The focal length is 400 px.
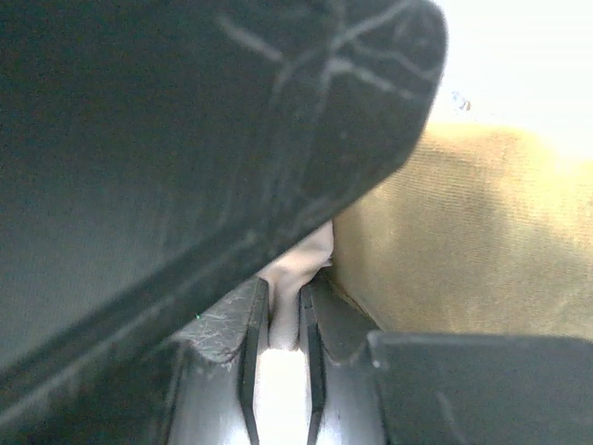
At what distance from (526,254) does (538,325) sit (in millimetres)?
17

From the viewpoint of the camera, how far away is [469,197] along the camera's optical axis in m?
0.096

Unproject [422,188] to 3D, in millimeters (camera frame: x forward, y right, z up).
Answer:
(102, 32, 9)

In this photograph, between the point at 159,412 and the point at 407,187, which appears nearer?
the point at 159,412

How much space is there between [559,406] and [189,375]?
0.111 feet

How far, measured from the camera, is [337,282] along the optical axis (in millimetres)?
127

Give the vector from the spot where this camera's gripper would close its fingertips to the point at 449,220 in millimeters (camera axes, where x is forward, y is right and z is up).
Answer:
(-50, 42, 19)

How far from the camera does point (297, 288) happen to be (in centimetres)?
12.2

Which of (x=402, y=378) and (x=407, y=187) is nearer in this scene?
(x=402, y=378)

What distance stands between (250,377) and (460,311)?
5.6 cm

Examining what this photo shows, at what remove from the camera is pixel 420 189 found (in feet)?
0.334

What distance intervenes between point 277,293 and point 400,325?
37 millimetres

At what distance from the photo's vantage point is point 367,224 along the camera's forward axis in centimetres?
11.2

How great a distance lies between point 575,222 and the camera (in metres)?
0.088

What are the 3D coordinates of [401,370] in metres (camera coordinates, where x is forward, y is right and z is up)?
(0.033, 0.009, -0.012)

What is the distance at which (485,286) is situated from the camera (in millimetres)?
98

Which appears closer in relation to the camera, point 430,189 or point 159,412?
point 159,412

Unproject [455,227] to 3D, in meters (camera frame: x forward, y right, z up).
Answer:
(0.099, 0.039, -0.001)

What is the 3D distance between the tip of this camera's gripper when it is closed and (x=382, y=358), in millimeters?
114

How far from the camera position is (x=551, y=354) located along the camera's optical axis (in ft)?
0.110

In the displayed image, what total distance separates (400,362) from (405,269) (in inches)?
3.03

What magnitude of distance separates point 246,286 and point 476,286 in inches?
2.37

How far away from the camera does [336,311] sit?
96mm
